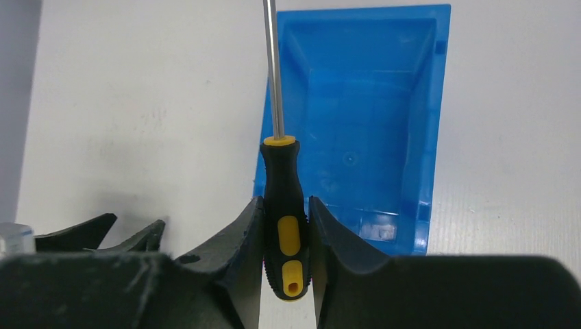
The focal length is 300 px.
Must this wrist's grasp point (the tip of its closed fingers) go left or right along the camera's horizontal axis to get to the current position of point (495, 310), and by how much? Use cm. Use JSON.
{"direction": "right", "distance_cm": 2.3}

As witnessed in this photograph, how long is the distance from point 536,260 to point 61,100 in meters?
0.63

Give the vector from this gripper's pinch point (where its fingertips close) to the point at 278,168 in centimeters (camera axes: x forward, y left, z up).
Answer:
(-2.6, 0.4, 1.7)

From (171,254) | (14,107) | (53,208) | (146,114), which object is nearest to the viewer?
(171,254)

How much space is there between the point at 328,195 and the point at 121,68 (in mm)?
382

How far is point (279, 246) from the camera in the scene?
8.4 centimetres

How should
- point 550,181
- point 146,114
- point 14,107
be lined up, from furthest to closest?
point 14,107, point 146,114, point 550,181

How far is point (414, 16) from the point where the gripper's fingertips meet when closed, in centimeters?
19.9

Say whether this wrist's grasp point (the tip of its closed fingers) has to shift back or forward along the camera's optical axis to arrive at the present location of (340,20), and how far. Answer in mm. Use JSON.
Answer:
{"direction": "forward", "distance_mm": 112}

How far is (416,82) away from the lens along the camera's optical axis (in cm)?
31.8

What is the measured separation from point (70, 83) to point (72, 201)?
0.20 meters

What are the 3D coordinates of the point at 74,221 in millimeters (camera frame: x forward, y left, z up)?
(463, 344, -88)

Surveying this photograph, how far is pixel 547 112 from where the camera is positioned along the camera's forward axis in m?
0.31

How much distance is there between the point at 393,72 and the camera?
0.34 metres

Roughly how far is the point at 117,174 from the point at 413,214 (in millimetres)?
421

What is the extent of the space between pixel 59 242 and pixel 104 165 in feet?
0.45

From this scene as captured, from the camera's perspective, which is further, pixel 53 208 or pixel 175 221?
pixel 53 208

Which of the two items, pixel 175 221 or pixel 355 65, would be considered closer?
pixel 355 65

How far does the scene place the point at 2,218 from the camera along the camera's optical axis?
1.656 ft

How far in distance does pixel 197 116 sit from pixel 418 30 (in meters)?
0.30

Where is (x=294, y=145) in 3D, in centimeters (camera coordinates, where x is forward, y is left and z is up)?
(12.4, -0.1, 0.9)

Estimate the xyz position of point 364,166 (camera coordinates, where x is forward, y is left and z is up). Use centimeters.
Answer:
(35.3, -8.8, 0.0)

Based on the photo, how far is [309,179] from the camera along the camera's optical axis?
1.210 ft

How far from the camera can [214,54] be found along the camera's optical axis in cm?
42.1

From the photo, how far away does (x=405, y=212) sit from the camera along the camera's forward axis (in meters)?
0.30

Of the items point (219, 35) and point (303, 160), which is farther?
point (219, 35)

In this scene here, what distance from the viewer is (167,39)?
17.52 inches
